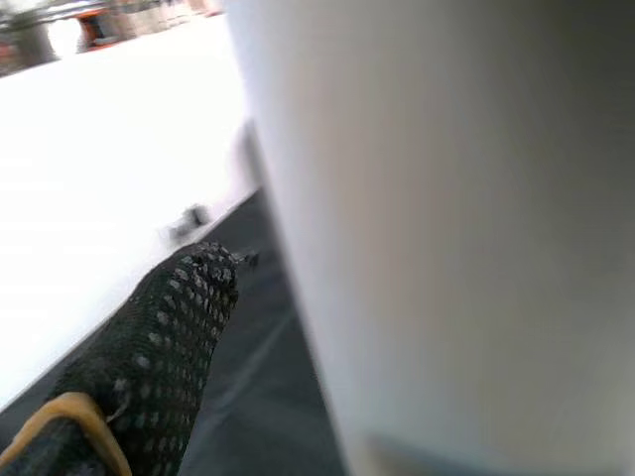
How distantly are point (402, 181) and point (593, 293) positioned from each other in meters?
0.03

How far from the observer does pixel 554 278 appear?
0.204 feet

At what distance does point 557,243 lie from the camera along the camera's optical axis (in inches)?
2.35

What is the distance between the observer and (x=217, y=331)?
0.08 m

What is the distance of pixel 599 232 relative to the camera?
57 mm

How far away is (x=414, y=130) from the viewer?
6.1 cm

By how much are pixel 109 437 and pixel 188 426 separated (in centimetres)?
1.3

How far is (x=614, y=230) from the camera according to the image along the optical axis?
0.186 ft

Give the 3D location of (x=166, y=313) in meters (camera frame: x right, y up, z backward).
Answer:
(-0.025, -0.014, -0.066)

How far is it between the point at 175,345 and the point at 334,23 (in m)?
0.06

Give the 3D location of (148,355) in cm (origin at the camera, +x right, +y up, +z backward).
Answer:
(-2.6, -1.9, -6.0)

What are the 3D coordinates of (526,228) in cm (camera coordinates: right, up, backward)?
(3.1, 0.0, -6.1)

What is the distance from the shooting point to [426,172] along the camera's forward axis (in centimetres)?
6.3

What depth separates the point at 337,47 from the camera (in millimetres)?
60

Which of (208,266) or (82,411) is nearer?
(82,411)

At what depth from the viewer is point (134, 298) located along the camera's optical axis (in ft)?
0.22

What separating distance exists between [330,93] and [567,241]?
4.2cm

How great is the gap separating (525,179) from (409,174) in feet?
0.05

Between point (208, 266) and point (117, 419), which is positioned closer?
point (117, 419)
